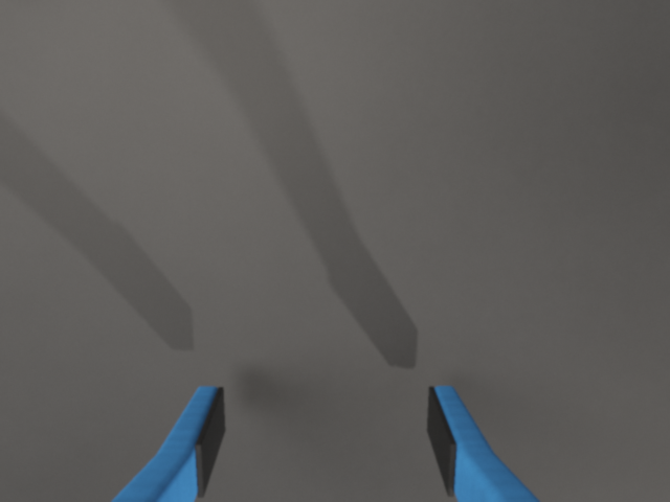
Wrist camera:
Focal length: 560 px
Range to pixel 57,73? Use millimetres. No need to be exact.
130 millimeters

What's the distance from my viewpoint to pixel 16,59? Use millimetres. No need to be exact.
129 millimeters

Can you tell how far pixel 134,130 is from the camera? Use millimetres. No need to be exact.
132 millimeters

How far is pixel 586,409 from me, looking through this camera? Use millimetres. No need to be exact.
143 millimeters

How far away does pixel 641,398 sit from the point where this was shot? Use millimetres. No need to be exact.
142 millimeters

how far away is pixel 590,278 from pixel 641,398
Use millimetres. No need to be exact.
35 millimeters

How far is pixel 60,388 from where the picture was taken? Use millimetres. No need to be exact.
149 millimeters

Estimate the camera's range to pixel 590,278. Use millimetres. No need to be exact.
135 millimeters

